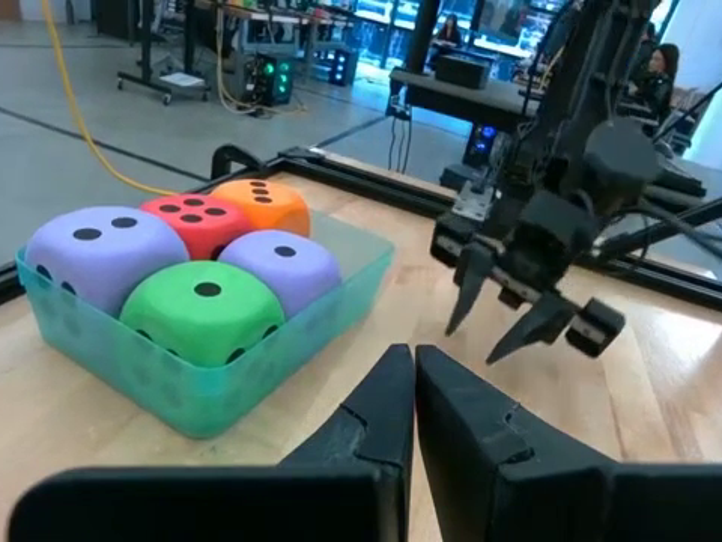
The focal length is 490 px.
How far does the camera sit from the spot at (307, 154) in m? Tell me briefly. Around 0.82 metres.
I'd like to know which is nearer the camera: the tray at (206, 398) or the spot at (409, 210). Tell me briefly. The closer one is the tray at (206, 398).
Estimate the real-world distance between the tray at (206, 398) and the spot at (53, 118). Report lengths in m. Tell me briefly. 3.71 metres
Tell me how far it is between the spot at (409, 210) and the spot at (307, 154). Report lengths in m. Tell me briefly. Around 0.21 metres, point to point.
